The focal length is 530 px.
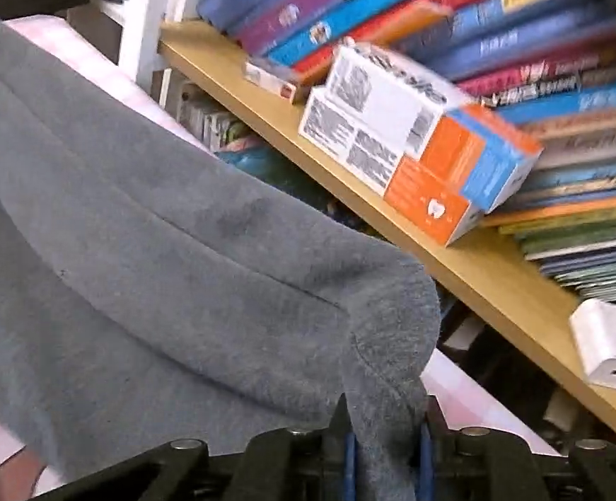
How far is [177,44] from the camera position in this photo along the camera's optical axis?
0.443m

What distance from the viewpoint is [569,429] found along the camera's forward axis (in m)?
0.377

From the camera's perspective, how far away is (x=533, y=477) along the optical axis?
0.233ft

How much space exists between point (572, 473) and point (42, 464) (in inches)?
7.85

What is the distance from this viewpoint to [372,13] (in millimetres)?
361

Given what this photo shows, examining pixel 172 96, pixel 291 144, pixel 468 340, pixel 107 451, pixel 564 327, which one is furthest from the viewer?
pixel 172 96

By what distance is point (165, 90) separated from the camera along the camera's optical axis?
48.4 centimetres

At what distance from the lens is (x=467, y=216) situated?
12.50 inches

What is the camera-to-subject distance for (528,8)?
0.287m

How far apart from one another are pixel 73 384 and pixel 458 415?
0.208m

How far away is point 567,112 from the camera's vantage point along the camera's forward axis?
0.289 m

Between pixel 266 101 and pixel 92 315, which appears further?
pixel 266 101

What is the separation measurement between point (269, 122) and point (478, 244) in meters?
0.175

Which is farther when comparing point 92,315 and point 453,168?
point 453,168

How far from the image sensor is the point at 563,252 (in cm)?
32.2

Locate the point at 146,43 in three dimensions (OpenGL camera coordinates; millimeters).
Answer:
(-149, 185, -436)

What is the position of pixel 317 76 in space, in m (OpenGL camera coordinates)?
(0.004, 0.136, -0.397)

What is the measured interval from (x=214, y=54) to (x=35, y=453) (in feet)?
1.188

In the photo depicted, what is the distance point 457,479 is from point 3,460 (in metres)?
0.207

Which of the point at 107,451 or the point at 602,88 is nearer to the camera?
the point at 107,451

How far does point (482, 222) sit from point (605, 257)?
0.086m

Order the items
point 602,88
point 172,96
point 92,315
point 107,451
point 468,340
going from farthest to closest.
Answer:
1. point 172,96
2. point 468,340
3. point 602,88
4. point 92,315
5. point 107,451

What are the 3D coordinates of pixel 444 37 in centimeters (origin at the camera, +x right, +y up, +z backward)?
(8.8, 14.6, -33.1)
